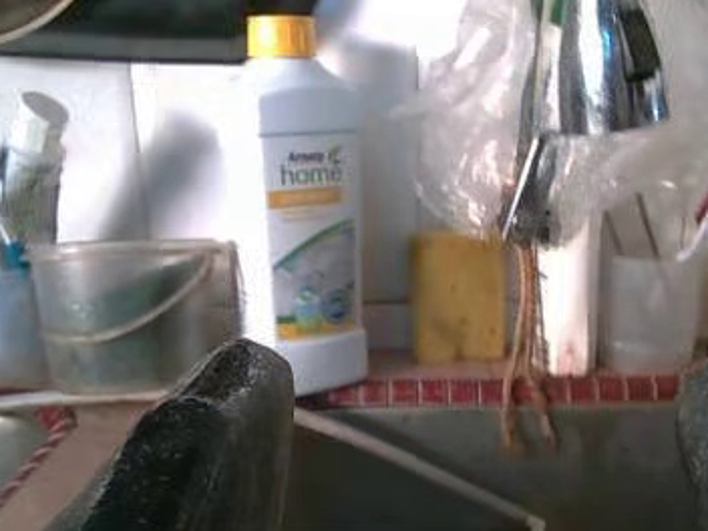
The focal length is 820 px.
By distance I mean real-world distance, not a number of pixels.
> distance from the point at (x=7, y=310) to the point at (x=678, y=53)?
44.2 cm
> The point at (x=29, y=55) from the point at (x=278, y=175), distance?
20.8 cm
> At what distance from the camera does the point at (x=7, y=310) appear?
54.2 cm
> What's the depth of the point at (x=678, y=53) in this frame?
45.1 cm
> please estimate depth for the point at (x=29, y=55)
56.6 cm
> How far into the scene is the point at (x=278, y=175), counting from the camera?
48.3 cm
